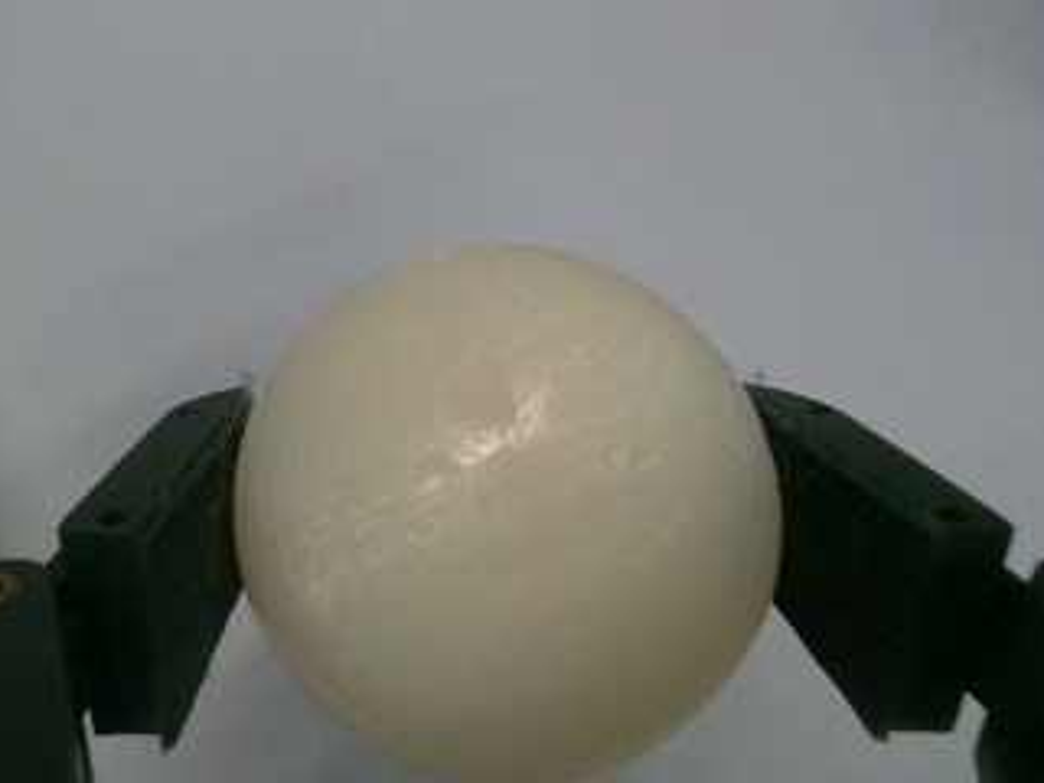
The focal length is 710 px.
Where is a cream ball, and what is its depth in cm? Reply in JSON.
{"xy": [510, 504], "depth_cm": 7.1}
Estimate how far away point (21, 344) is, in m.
0.18
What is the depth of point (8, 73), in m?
0.23
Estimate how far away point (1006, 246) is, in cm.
20.5
